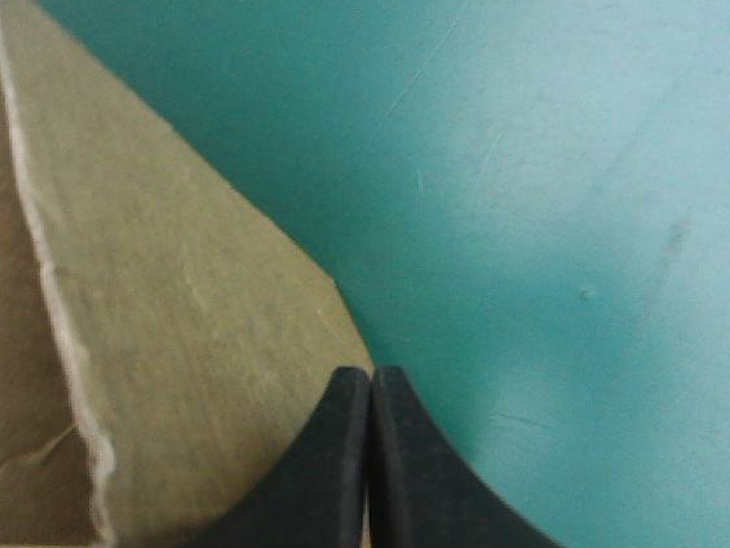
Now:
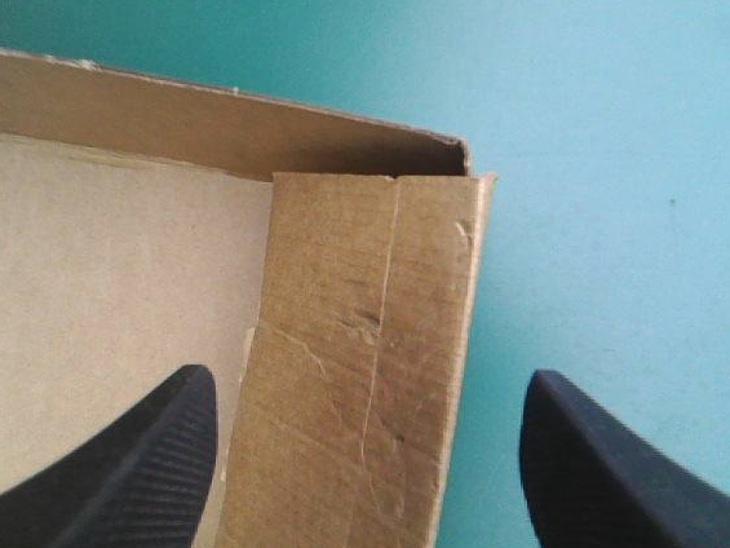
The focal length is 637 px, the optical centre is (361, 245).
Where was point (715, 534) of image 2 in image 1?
on the gripper
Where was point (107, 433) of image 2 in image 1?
on the gripper
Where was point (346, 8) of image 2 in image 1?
out of view
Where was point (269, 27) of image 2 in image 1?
out of view
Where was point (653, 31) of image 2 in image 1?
out of view
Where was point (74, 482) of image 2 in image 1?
on the gripper
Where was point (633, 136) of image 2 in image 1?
out of view
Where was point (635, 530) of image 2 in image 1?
on the gripper
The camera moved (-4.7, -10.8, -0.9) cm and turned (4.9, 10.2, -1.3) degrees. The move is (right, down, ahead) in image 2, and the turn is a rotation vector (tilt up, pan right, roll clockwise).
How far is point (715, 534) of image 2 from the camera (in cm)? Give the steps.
Match in image 1: it moves with the camera, so can't triangulate
Depth by eye ≈ 7.0 cm
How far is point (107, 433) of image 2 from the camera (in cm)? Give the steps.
Match in image 1: it moves with the camera, so can't triangulate
Depth by eye ≈ 9.2 cm
